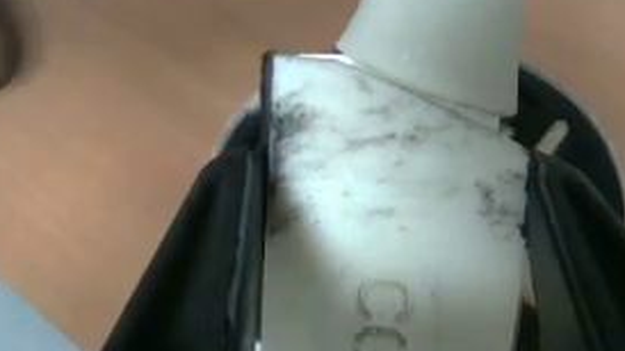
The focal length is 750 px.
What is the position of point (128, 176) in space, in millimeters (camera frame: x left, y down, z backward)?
(127, 1, -521)

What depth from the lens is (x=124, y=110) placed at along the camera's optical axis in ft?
1.835

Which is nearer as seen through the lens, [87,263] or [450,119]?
[450,119]

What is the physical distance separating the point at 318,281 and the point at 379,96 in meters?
0.032

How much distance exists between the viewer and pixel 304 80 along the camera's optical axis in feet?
0.409

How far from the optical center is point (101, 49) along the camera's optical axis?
602 millimetres

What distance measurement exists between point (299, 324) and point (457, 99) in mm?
46

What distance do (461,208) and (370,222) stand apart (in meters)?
0.015

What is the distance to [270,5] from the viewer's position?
23.99 inches

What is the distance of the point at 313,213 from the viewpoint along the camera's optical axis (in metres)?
0.124

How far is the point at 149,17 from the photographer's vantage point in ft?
2.033

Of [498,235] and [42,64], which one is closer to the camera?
[498,235]

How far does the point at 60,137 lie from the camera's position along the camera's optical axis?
21.71 inches

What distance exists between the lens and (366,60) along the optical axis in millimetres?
124

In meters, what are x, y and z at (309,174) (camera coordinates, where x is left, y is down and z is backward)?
(0.001, 0.000, -0.125)

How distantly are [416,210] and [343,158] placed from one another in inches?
0.59

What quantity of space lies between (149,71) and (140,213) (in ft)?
0.435

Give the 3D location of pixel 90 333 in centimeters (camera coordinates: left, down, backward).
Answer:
(13.4, 9.6, -45.1)

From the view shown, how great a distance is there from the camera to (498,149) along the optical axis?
0.409ft

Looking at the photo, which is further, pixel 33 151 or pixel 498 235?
pixel 33 151
